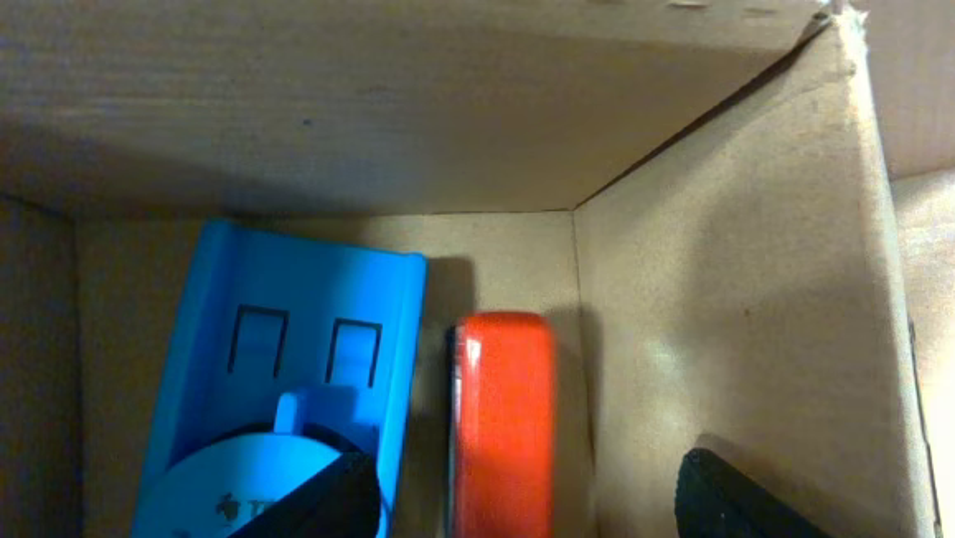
Should the TCP slide left or right to align with the box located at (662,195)? Answer: Relative to my fingers, the box is on my right.
Looking through the gripper camera, what's the vertical distance between the gripper's aim line and the box, in cm? Answer: For the arm to point straight at the box, its up/down shift in the gripper's own frame is 4.4 cm up.
Quick check: fingertips to the box, along the approach axis, how far, in cm? Answer: Depth-wise, along the approach, the box lies in front of the fingers by 3.8 cm.
